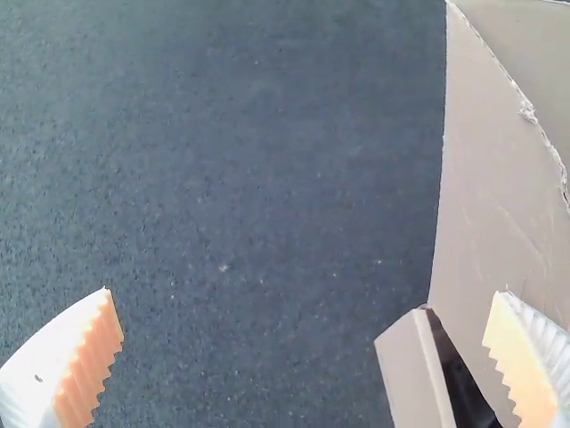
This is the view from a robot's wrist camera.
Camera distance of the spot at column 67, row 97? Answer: ~333 mm
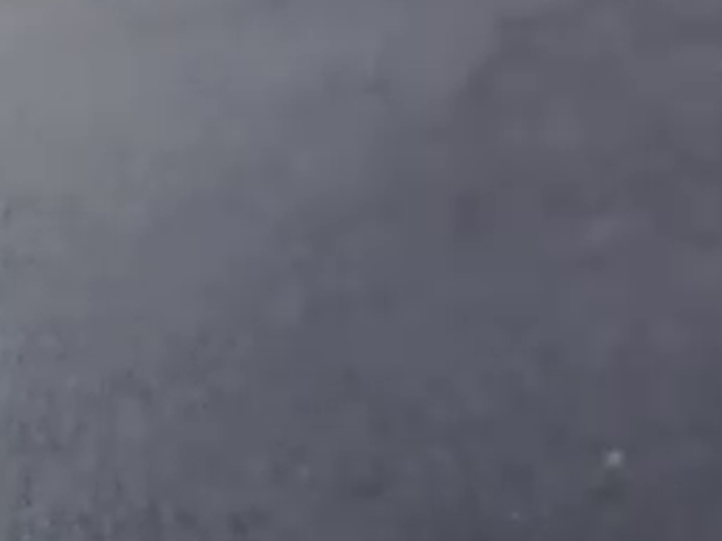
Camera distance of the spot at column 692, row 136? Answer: ~613 mm
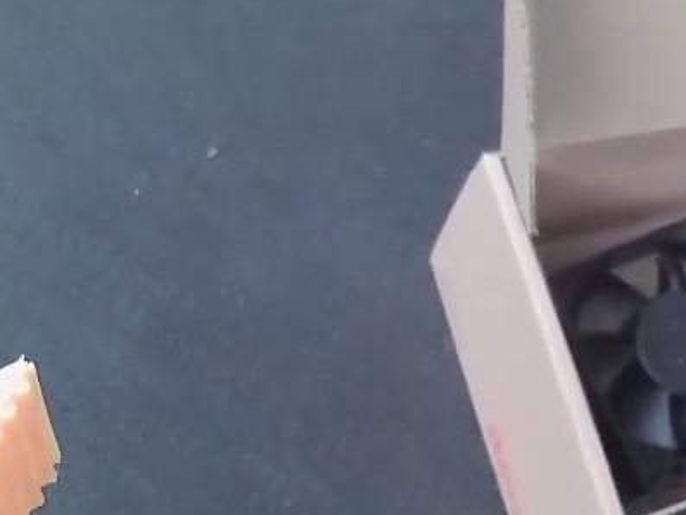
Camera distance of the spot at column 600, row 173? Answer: ~351 mm
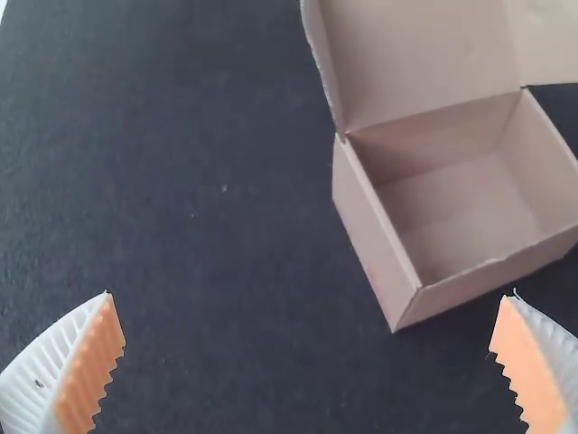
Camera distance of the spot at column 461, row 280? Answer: ~308 mm
